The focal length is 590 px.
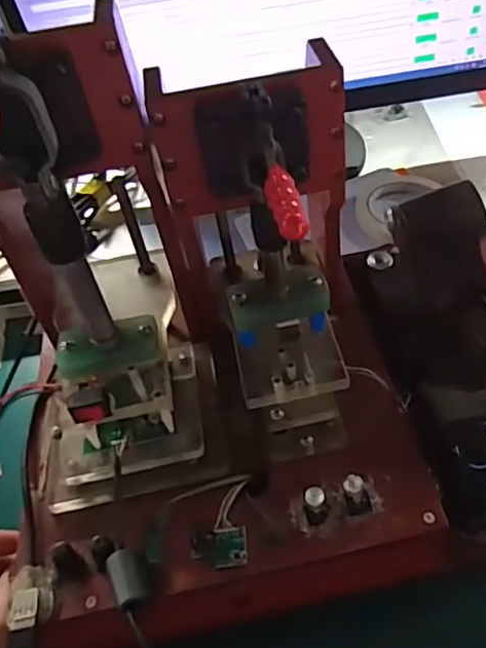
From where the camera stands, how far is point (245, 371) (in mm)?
390

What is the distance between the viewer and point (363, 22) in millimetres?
567

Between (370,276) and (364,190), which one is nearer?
(370,276)

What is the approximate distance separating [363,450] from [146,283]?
190mm

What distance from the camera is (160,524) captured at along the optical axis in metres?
0.365

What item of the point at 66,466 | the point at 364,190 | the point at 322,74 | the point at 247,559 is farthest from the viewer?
the point at 364,190

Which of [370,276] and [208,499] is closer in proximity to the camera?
[208,499]

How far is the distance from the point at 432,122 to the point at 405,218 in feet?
1.052

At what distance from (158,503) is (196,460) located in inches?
1.38

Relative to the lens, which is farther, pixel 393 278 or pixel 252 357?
pixel 393 278

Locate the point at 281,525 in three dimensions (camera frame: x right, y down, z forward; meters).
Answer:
(0.023, 0.118, 0.356)

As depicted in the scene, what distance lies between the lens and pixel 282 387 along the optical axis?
37.7cm

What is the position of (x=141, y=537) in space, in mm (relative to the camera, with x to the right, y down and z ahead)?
(-58, 125, 361)

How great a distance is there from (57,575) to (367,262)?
1.052 feet

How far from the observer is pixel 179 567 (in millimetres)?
349

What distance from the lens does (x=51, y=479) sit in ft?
1.269

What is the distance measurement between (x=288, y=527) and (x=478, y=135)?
52.4 centimetres

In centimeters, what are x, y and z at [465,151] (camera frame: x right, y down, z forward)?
(25.8, -19.9, 65.4)

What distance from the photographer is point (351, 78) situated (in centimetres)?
61.1

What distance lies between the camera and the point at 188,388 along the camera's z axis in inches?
16.23

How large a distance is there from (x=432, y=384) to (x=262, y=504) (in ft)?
0.496

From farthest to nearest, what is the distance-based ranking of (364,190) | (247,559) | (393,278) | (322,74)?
(364,190), (393,278), (247,559), (322,74)

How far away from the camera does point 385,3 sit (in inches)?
21.69
